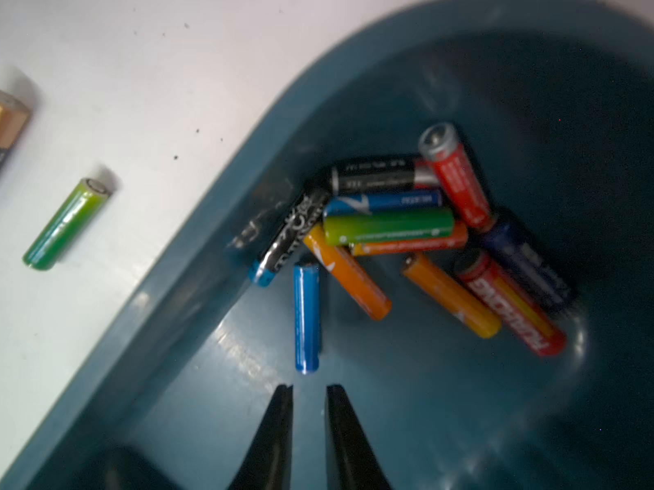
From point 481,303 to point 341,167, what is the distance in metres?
0.074

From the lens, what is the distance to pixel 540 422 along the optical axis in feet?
0.417

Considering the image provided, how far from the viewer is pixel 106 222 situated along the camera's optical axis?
0.348 ft

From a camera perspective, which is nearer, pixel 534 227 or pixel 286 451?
pixel 286 451

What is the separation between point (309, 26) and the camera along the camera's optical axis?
0.097m

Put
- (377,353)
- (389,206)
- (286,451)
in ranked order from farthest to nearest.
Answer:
(377,353), (389,206), (286,451)

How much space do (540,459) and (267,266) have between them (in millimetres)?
135

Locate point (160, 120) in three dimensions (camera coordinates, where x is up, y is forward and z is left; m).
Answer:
(0.044, 0.099, 0.064)

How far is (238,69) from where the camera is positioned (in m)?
0.098

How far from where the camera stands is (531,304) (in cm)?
11.2

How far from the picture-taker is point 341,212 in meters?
0.099

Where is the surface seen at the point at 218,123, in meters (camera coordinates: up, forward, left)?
(0.043, 0.101, 0.042)

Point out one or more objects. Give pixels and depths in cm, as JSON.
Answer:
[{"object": "lone blue battery", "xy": [306, 316], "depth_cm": 10.9}, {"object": "storage box", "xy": [146, 321], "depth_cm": 5.2}]

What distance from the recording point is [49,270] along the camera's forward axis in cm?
10.9

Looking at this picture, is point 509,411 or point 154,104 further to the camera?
point 509,411

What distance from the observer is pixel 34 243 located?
99 millimetres

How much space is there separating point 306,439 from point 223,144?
128 mm

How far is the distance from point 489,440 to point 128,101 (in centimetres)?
20.3
